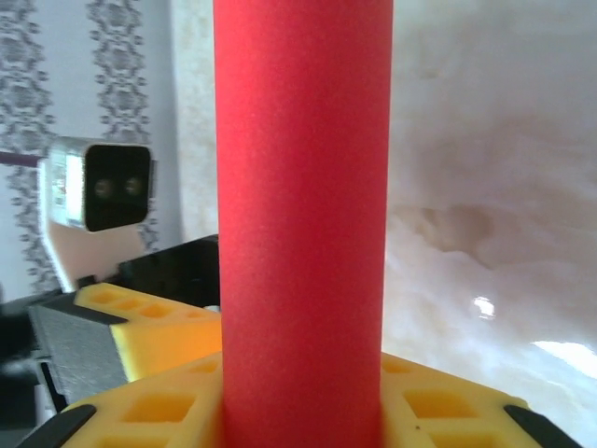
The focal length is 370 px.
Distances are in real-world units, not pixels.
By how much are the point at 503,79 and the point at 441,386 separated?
132mm

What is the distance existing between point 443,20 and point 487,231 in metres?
0.098

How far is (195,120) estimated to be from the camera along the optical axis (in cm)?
48.1

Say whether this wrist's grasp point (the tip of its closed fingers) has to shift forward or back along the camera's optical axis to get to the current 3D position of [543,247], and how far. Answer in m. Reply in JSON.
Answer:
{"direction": "forward", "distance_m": 0.050}

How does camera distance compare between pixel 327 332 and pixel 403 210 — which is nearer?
pixel 327 332

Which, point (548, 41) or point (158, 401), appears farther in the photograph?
point (548, 41)

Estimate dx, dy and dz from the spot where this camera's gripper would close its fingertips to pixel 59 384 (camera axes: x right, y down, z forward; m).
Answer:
(-0.079, 0.016, 0.025)

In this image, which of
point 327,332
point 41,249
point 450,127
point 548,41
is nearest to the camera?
point 327,332

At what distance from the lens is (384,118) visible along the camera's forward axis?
0.062 metres

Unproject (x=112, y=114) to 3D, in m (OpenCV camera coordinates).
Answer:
(-0.281, -0.171, 0.549)

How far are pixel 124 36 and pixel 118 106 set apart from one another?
98mm

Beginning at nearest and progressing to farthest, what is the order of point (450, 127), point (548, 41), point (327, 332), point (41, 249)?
1. point (327, 332)
2. point (548, 41)
3. point (450, 127)
4. point (41, 249)

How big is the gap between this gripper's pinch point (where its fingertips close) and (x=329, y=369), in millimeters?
36

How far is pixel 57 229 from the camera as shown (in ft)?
0.537

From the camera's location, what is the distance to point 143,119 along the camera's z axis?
1.874ft

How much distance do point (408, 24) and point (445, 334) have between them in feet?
0.520

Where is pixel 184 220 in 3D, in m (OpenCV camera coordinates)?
(-0.185, -0.012, 0.593)

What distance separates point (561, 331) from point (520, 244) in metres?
0.037

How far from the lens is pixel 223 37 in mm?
61

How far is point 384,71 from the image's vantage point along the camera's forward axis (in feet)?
0.200

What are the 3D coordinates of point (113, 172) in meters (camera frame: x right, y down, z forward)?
(-0.082, -0.025, 0.162)

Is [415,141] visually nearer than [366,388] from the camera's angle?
No

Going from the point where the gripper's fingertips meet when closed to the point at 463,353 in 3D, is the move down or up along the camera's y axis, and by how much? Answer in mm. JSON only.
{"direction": "down", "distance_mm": 27}

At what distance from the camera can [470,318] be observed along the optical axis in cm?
17.5

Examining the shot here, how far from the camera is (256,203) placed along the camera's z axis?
0.059 meters

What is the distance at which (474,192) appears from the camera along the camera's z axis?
6.51 inches
